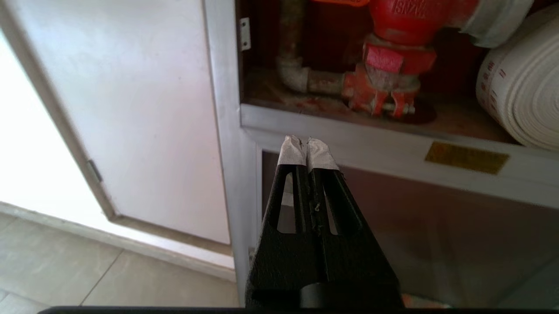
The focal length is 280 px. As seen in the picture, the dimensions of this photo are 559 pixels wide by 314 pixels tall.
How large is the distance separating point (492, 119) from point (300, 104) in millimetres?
275

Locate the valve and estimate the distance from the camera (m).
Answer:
[392,57], 0.349 m

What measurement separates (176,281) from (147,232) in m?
0.23

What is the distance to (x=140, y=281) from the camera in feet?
3.76

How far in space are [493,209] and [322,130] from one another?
265 mm

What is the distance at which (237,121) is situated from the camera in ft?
1.36

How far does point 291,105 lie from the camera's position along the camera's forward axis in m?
0.42

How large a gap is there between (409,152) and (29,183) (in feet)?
4.56

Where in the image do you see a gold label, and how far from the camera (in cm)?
[467,157], 35.8 cm

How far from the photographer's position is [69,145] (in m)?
0.90

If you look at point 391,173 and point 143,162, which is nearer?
point 391,173

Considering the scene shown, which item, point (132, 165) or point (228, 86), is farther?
point (132, 165)

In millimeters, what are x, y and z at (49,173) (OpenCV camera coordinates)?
(-854, 58, 1034)

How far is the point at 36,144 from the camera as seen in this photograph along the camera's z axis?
0.93 meters

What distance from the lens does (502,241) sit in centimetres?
43.1

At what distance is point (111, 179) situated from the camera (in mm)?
1009

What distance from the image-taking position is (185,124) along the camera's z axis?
0.74 metres

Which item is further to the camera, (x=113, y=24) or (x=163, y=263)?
(x=163, y=263)

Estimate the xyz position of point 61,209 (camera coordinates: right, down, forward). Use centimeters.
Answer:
(-93.4, 21.7, 119.6)
